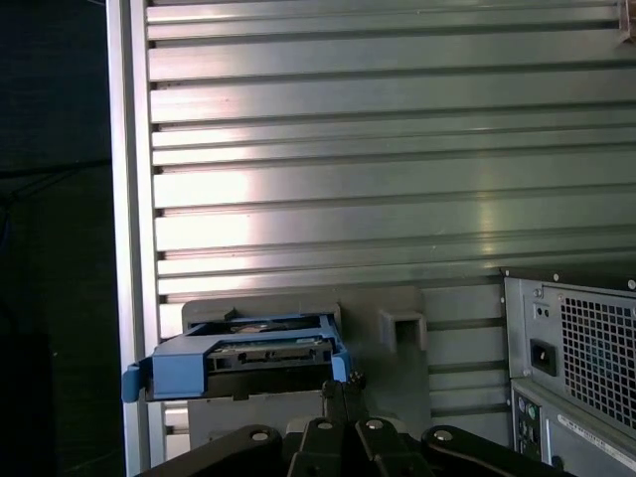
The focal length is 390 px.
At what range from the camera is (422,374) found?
356 millimetres

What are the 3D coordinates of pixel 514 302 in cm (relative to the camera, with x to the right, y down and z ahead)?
(17.7, 5.4, 35.2)

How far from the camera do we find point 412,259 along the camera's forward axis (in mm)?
364

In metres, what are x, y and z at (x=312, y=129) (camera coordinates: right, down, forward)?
(-0.005, -0.105, 0.365)

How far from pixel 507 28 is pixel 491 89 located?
0.203 feet

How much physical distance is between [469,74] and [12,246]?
130.8 cm

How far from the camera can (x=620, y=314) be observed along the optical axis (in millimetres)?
238

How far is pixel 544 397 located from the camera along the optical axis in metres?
0.303

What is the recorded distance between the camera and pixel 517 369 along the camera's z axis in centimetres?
35.0

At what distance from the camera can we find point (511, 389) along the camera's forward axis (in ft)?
1.151

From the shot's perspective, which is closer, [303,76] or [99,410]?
[303,76]

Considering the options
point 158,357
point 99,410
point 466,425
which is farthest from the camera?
point 99,410

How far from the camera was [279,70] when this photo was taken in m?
0.365

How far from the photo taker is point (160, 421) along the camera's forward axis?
353 millimetres

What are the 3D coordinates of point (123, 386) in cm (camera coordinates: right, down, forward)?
(-9.6, 7.1, 19.2)

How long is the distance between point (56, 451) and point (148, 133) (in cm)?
120.4

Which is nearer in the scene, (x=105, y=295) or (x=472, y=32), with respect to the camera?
(x=472, y=32)

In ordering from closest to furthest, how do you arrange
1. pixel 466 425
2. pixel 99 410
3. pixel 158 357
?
pixel 158 357 < pixel 466 425 < pixel 99 410

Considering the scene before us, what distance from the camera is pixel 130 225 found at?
359mm

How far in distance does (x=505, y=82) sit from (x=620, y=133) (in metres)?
0.122

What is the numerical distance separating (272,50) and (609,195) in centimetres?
34.7

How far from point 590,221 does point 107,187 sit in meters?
1.180
